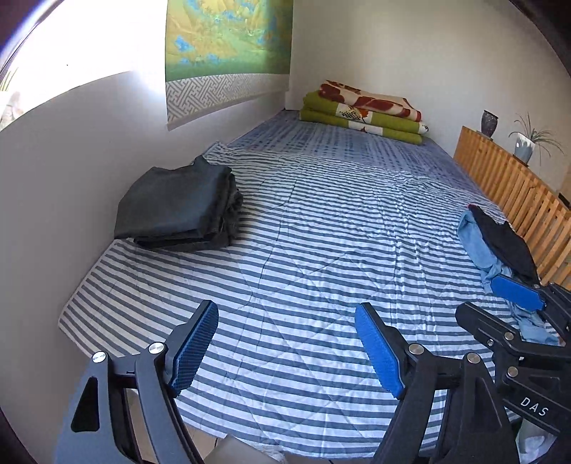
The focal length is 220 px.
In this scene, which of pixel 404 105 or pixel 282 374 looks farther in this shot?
pixel 404 105

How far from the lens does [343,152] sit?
97.5cm

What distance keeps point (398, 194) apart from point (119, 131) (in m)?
0.921

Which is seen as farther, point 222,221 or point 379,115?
point 379,115

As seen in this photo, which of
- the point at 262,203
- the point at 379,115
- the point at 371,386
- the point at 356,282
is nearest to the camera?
the point at 371,386

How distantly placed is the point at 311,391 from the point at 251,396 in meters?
0.091

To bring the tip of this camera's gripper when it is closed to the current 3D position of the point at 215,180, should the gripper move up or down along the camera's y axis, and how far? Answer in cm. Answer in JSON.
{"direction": "up", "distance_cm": 19.2}

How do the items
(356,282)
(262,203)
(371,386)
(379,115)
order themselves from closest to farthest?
1. (371,386)
2. (356,282)
3. (262,203)
4. (379,115)

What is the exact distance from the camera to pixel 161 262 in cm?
45.1

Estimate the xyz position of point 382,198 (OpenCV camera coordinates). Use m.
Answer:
(0.320, -0.144, 0.668)

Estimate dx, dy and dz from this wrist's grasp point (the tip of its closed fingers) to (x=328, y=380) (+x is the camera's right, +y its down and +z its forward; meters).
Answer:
(0.067, 0.181, 0.157)

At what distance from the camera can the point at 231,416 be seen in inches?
9.48

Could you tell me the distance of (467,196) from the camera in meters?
0.753

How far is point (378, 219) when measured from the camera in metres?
0.582

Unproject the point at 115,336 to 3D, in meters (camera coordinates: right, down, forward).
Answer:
(-0.338, 0.187, 0.304)

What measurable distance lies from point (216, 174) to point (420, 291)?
577mm

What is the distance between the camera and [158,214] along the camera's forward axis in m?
0.439

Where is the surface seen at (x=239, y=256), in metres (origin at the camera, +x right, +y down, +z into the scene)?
(-0.103, 0.032, 0.475)

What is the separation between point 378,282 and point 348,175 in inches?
19.51

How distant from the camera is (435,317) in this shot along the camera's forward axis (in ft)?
1.163

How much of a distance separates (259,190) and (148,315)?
1.600 ft

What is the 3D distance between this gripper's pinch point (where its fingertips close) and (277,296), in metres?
0.283

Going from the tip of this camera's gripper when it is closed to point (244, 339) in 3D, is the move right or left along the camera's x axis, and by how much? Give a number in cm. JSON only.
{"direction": "left", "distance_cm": 6.9}

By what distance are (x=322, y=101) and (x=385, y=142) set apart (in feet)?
2.006

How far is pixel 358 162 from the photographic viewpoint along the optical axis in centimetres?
89.3

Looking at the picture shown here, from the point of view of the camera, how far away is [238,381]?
0.286 meters

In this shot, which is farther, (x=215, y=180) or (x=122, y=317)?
(x=215, y=180)
